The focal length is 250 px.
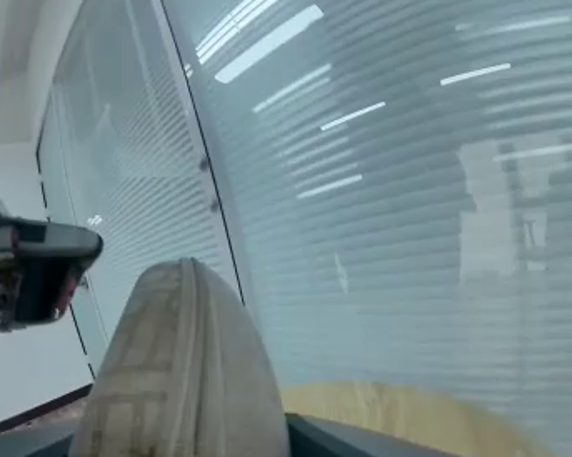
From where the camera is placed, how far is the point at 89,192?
105.0cm

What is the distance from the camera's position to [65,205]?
4.228 feet

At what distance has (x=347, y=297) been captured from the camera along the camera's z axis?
1.394 feet

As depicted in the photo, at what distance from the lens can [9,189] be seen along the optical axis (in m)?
1.349

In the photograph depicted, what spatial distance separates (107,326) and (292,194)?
1333mm

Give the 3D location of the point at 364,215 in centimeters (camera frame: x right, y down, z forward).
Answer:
(12.1, -2.1, 41.1)

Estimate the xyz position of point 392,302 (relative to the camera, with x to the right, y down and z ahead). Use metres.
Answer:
(0.169, 0.107, 0.388)

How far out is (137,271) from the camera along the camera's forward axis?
820 millimetres

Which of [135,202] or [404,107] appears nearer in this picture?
[404,107]

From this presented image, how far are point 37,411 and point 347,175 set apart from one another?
2751mm

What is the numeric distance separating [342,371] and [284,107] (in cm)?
48.6

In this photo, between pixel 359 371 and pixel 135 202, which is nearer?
pixel 359 371

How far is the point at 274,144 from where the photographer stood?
1.597 ft

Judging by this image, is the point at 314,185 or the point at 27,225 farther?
the point at 314,185

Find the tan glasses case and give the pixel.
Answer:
(187, 456)

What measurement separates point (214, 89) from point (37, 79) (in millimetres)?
2550

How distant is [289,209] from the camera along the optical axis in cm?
47.8

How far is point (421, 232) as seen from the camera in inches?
14.51
